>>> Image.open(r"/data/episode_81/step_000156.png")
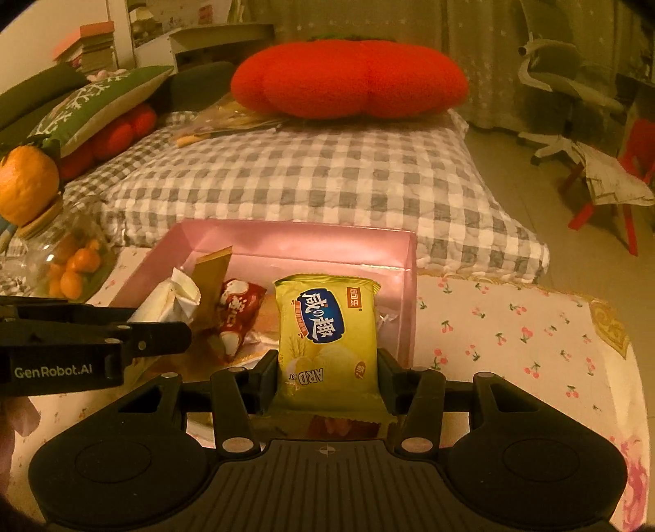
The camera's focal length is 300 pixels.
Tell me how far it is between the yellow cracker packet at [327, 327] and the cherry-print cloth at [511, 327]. It comes to 7.2 in.
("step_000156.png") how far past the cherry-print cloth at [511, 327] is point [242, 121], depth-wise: Roughly 8.0 in farther from the camera.
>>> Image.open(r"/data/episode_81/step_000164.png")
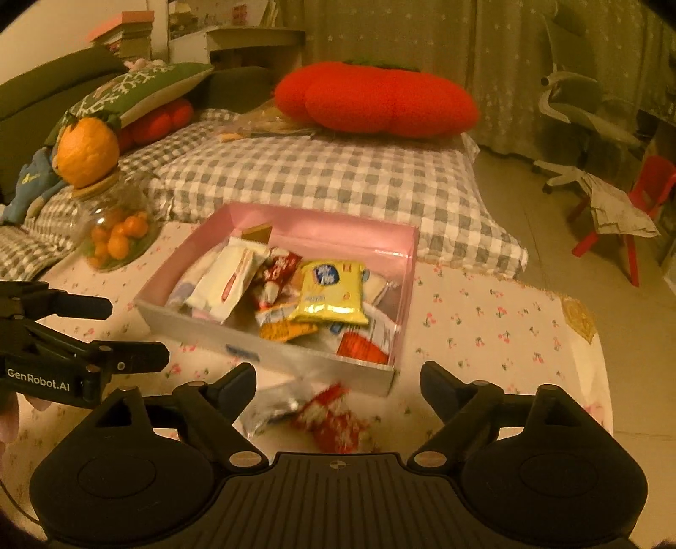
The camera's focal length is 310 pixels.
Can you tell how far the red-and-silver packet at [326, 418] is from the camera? It's 8.0 in away.
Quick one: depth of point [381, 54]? That's 57.8 in.
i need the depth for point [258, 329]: 11.4 in.
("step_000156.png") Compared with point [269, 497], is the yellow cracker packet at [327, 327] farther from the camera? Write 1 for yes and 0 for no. 1
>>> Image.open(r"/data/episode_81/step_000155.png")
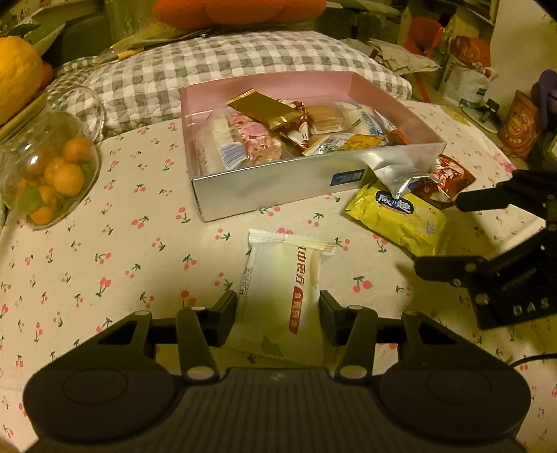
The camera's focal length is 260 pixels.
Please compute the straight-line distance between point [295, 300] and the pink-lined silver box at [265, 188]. 3.5 in or so.
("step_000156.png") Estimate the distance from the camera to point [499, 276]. It's about 10.6 in away.
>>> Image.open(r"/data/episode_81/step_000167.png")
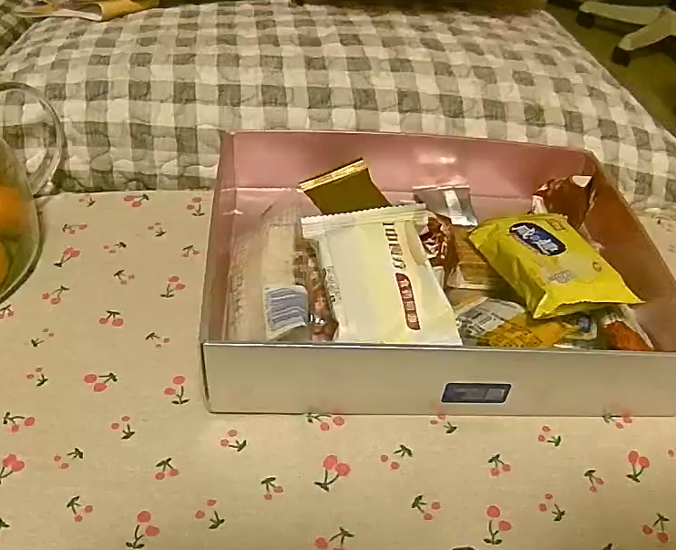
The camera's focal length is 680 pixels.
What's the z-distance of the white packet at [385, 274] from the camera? Roughly 12.5 in from the viewpoint.
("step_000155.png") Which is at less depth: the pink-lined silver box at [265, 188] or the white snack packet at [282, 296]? Closer: the white snack packet
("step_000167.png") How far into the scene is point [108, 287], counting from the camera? It's about 14.8 in away.
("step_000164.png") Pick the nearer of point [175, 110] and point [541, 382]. Point [541, 382] is closer to the camera.
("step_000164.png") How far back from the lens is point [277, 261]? 11.9 in.
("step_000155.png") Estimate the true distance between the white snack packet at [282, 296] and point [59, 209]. approx 9.8 in
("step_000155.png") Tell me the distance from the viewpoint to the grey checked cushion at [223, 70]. The depth is 11.5 in.
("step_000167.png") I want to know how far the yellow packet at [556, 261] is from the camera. It's roughly 13.3 in from the lens.
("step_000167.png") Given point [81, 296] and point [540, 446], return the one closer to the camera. Looks like point [540, 446].
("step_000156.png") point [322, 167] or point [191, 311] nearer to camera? Point [191, 311].
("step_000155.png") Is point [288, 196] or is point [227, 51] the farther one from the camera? point [227, 51]
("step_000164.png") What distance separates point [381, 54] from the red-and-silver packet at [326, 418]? It comes to 77.5 in.
